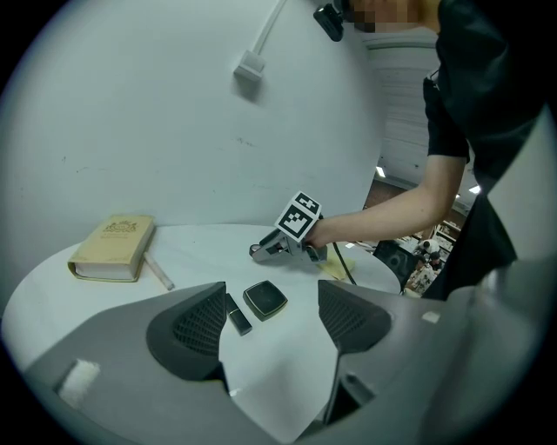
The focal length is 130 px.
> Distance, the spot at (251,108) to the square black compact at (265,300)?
22.3 inches
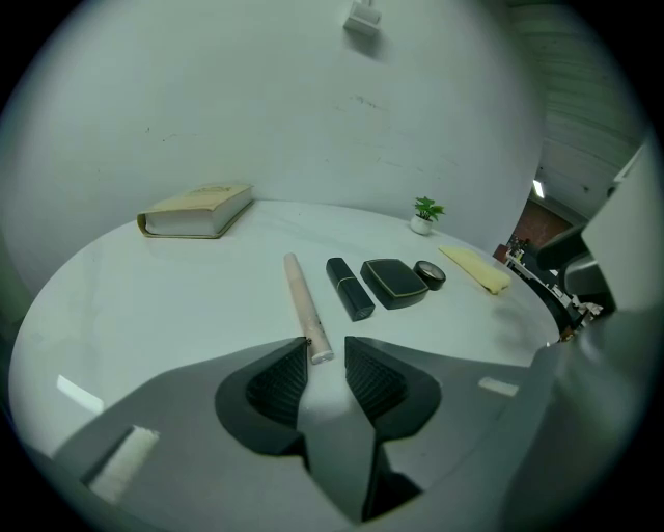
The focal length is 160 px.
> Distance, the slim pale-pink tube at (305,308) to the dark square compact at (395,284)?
3.9 inches
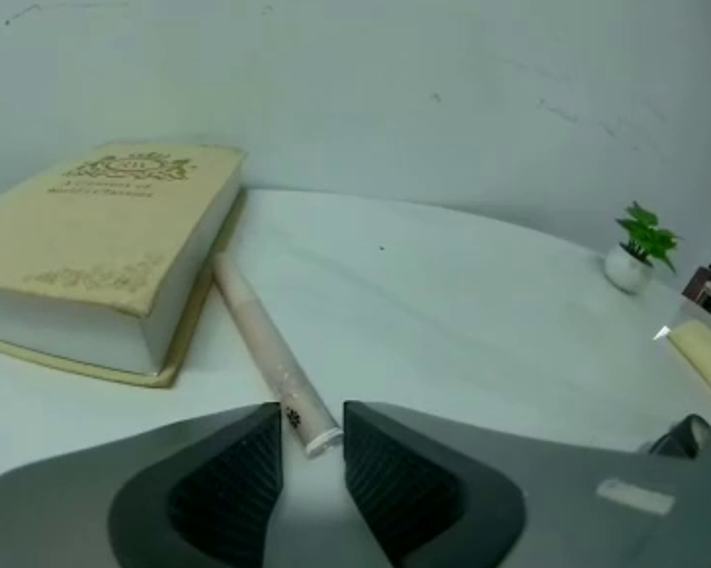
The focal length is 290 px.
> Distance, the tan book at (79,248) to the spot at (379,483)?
5.8 inches
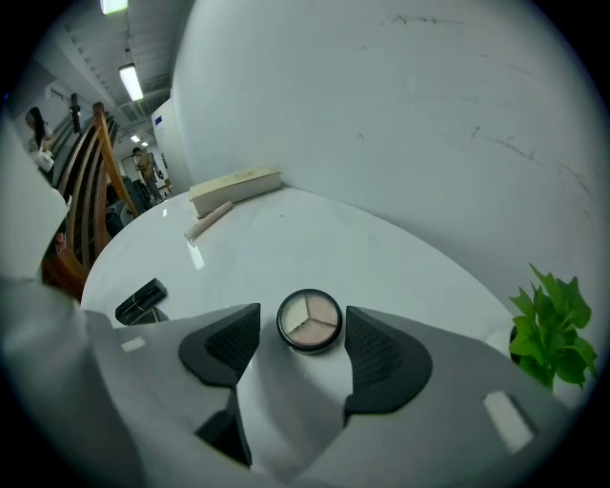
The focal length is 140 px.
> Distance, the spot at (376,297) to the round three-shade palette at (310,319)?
2.7 inches
